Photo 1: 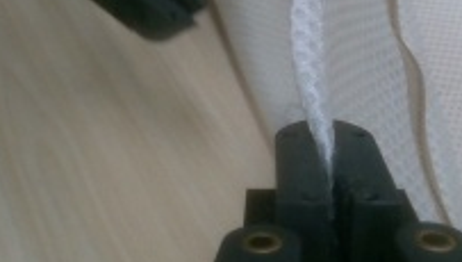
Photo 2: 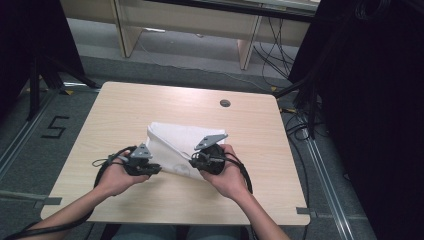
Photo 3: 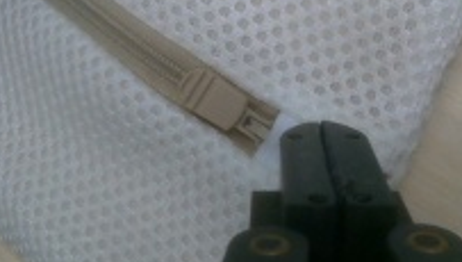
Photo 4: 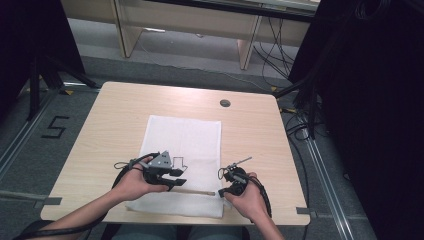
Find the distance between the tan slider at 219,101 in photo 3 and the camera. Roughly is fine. 5 inches
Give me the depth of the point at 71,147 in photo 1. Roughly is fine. 9 inches
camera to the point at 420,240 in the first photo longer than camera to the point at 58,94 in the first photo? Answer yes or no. No
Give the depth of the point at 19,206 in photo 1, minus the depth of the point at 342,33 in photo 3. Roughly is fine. 4 inches
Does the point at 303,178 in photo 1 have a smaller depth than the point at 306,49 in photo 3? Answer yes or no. Yes
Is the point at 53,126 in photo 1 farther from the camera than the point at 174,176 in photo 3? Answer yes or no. Yes
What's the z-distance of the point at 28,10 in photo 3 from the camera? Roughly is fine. 6 inches
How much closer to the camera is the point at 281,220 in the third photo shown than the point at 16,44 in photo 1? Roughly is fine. 7 inches
